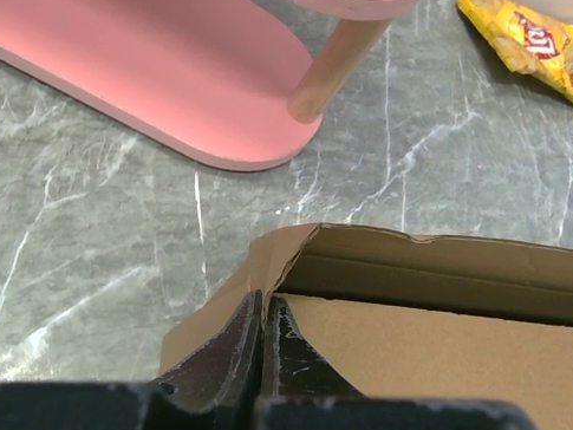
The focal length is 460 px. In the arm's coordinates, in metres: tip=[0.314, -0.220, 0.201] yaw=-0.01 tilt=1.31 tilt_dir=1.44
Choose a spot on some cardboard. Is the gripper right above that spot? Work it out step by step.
Cardboard: pixel (552, 331)
Where the gripper would land: (158, 380)
Offset right in the image ≈ 0.139 m
Offset up in the image ≈ 0.007 m
Image right, in the arm's axes = (cos(yaw), sin(yaw)) = (cos(-0.01), sin(-0.01)) = (1.000, -0.010)
Image up, in the arm's axes = (-sin(yaw), cos(yaw)) = (0.010, 1.000)
Move = offset right × image right + offset up × image up = 0.139 × (1.000, -0.010) + 0.007 × (0.010, 1.000) = (0.139, 0.006) m
Target = tip + move = (0.314, -0.220) + (0.139, 0.006) = (0.453, -0.214) m
Length of the move = √(0.139² + 0.006²) = 0.139 m
Lined up (within 0.02 m)? 0.139 ≥ 0.02, so no
